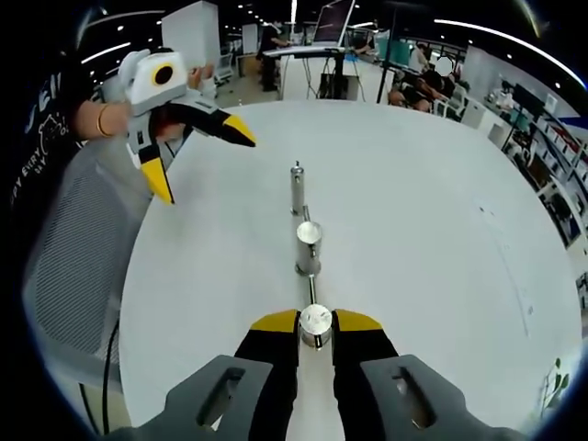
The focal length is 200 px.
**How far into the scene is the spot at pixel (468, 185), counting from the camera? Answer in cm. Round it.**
30 cm.

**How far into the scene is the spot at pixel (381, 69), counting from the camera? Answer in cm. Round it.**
143 cm.

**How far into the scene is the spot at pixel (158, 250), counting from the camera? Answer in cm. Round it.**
20 cm.

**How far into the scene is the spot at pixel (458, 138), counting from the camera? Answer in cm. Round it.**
45 cm.

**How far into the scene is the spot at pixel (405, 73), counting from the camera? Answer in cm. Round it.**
165 cm.

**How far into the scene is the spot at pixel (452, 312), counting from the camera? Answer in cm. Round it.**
16 cm.

